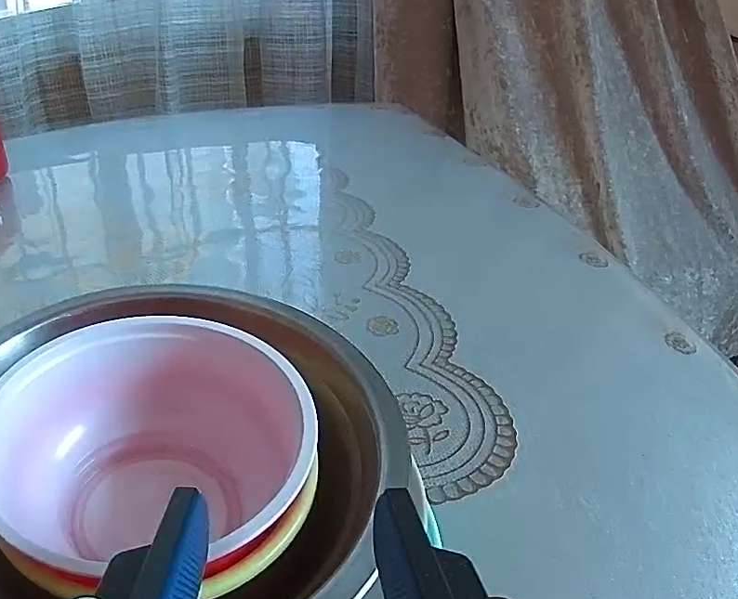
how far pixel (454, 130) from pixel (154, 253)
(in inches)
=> 31.0 in
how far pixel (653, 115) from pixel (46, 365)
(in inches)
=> 47.0 in
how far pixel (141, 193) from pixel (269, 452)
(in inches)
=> 16.8 in
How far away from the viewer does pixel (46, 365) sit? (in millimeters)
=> 188 mm
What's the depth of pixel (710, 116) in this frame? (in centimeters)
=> 108.8 cm
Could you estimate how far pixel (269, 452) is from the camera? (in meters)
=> 0.198 m
